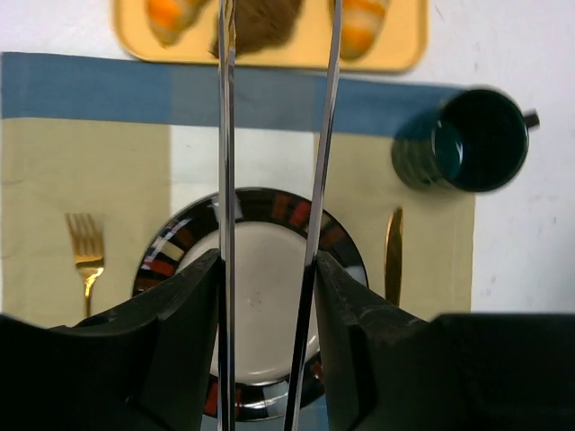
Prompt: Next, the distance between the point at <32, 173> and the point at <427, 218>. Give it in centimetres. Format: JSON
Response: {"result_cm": 39.0}

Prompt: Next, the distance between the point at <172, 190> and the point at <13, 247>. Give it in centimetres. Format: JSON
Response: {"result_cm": 15.2}

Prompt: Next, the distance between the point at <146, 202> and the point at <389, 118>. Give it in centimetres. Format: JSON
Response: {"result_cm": 25.8}

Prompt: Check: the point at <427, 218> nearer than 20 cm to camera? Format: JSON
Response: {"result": false}

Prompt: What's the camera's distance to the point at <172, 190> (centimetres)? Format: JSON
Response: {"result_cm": 33.9}

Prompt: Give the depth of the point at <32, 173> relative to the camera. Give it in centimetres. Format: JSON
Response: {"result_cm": 31.9}

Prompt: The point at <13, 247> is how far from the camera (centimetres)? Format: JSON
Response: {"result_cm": 32.0}

